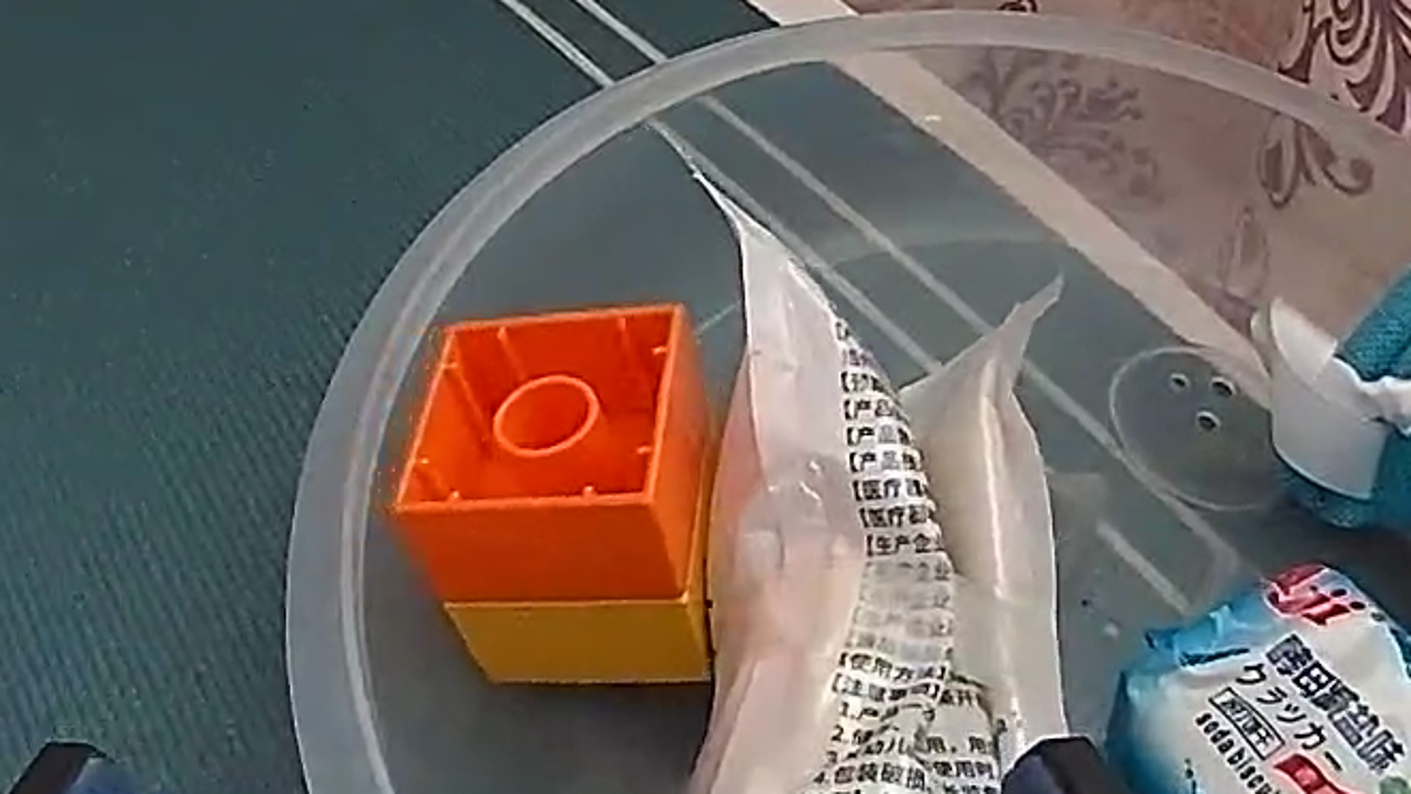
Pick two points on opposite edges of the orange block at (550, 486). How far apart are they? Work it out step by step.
Physical size ≈ 3.5 cm
Edge pixels: (544, 316), (555, 602)
Size in pixels = √((555 − 544)² + (602 − 316)²) = 286 px
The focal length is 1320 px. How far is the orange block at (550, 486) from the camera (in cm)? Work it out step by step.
Distance = focal length × physical size ÷ size in pixels = 1320 × 3.5 ÷ 286 = 16.2 cm
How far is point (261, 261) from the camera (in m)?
0.24
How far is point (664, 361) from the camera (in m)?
0.16
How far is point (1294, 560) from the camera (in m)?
0.19
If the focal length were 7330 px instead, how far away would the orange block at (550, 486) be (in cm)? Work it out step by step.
Distance = focal length × physical size ÷ size in pixels = 7330 × 3.5 ÷ 286 = 89.7 cm
